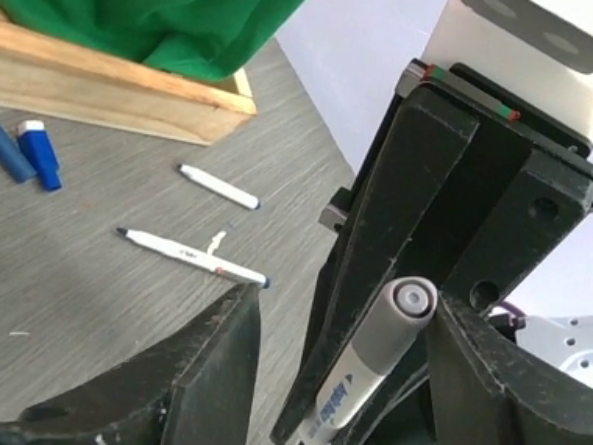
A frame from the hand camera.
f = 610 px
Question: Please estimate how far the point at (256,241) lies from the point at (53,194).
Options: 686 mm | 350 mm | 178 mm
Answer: 178 mm

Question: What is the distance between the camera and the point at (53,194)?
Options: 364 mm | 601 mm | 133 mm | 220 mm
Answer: 364 mm

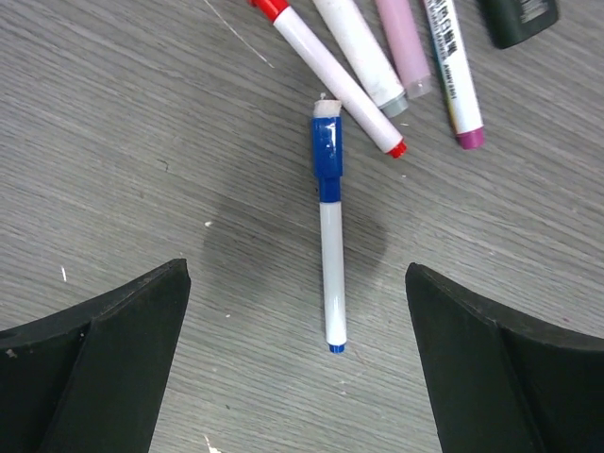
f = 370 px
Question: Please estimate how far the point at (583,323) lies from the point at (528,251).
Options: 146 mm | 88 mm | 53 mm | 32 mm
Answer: 53 mm

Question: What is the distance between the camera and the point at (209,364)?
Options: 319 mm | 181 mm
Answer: 181 mm

